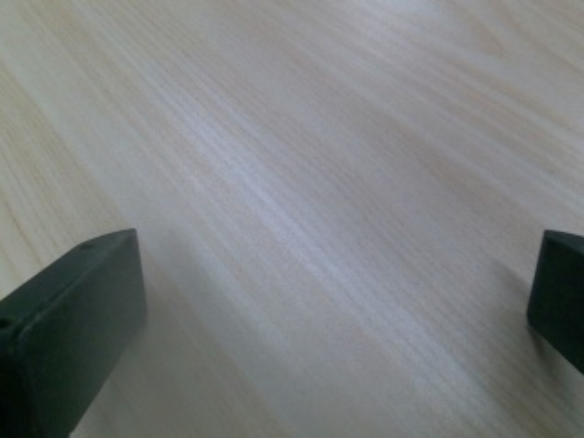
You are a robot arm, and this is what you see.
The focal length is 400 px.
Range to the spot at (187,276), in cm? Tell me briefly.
The camera is 13.4 centimeters from the spot at (187,276).
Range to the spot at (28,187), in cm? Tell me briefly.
The camera is 15.0 centimeters from the spot at (28,187).
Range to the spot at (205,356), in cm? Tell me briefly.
The camera is 12.2 centimeters from the spot at (205,356).
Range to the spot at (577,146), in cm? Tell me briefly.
The camera is 14.8 centimeters from the spot at (577,146).
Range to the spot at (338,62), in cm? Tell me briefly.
The camera is 17.0 centimeters from the spot at (338,62).
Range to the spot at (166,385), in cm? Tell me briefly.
The camera is 11.9 centimeters from the spot at (166,385).
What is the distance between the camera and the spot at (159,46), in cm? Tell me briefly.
That's 17.6 centimeters.
